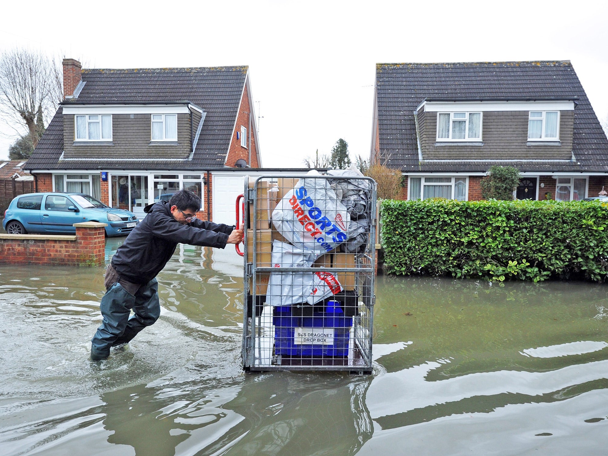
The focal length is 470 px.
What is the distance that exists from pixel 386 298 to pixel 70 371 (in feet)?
14.0

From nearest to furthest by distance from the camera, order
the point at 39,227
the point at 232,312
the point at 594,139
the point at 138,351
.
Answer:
1. the point at 138,351
2. the point at 232,312
3. the point at 39,227
4. the point at 594,139

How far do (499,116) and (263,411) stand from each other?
1811cm

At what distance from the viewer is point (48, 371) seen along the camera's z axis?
4.10m

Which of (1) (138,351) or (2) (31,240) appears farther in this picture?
(2) (31,240)

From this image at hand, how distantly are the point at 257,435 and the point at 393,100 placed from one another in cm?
1951

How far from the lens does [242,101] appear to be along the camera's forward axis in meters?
22.9

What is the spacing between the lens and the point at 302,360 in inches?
159

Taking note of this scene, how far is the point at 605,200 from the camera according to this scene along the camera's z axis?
1278cm

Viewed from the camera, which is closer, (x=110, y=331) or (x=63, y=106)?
(x=110, y=331)

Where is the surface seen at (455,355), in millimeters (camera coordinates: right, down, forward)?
(1478, 1243, 4550)

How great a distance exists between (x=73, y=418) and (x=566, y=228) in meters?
7.33

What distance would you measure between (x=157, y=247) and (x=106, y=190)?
16.8 m

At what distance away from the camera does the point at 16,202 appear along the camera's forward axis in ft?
46.2

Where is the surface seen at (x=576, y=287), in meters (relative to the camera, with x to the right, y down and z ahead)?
(4.32, 0.95, 7.37)

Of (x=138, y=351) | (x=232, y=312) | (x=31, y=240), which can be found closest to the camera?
(x=138, y=351)

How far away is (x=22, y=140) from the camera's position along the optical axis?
122ft

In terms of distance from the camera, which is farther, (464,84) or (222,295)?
(464,84)

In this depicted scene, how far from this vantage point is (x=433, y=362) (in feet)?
14.3

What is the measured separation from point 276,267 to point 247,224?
43 centimetres

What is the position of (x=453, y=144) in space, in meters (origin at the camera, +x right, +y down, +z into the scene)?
(6.01, -3.36, 18.76)

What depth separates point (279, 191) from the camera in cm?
383

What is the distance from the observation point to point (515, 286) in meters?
7.49
